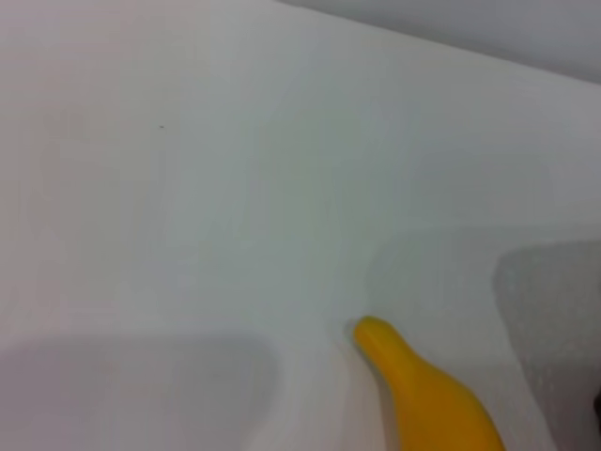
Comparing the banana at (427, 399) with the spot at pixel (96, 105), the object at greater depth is the spot at pixel (96, 105).
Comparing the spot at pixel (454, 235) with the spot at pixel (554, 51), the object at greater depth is the spot at pixel (554, 51).
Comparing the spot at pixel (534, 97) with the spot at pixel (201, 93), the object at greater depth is the spot at pixel (534, 97).
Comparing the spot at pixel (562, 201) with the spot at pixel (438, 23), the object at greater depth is the spot at pixel (438, 23).
